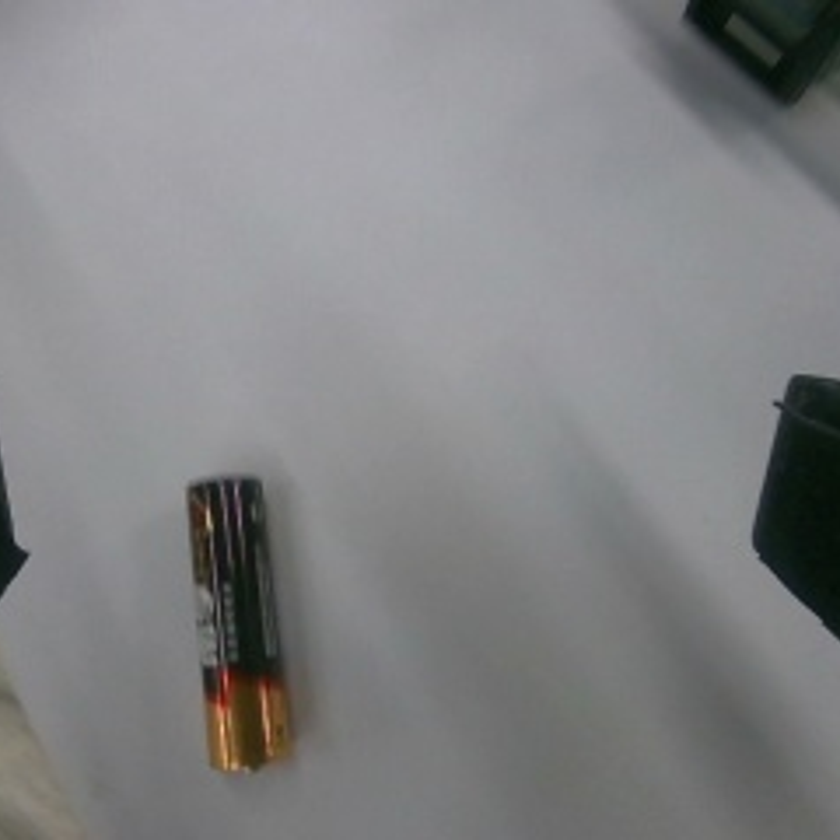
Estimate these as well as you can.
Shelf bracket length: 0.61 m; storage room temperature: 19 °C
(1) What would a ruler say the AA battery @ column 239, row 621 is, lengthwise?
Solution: 50 mm.
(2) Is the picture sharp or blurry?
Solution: Somewhat blurry and grainy.
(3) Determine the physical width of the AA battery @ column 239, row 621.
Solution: 13 mm.
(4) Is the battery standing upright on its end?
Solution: No, it's lying on its side.
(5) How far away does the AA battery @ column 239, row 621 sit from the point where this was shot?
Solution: 131 mm.
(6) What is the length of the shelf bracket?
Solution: 0.61 m
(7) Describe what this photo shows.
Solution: A single cylindrical battery with a black and copper-coloured wrapper lies on a plain pale grey surface. Dark gripper fingers poke in at the left and right edges, and part of a dark, frame-like object shows in the top right corner. Soft shadows fall across the surface.
